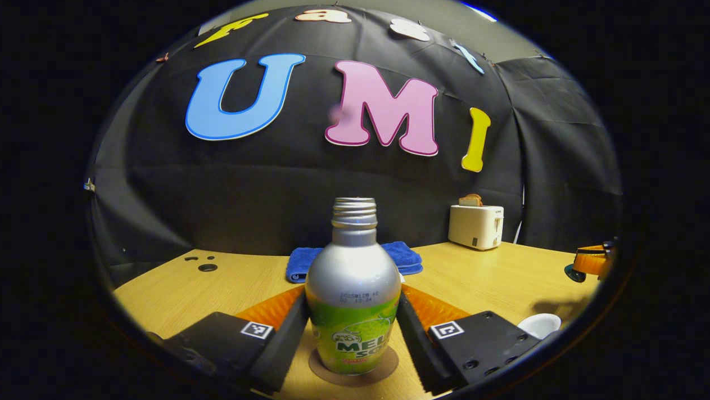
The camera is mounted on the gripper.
Input: Which has more distance from the camera: pixel (474, 305) or pixel (325, 228)?
Output: pixel (325, 228)
Input: What depth does the camera see pixel (209, 254) at?
Output: 346 millimetres
Input: Tell me whether pixel (384, 277) is closer to the camera than pixel (369, 94).
Output: yep
Input: what depth is pixel (396, 286) at
Output: 93 millimetres
Input: How much distance lies between pixel (396, 286) and pixel (384, 277), point to point?
Output: 14 millimetres
Input: How far is pixel (416, 245) from me, looking through this camera?
Output: 571 millimetres
Input: How far are pixel (369, 94) and pixel (416, 245) from each other?
Output: 541 millimetres
Input: Please estimate how far pixel (325, 228) lies from pixel (474, 305).
Output: 379 millimetres
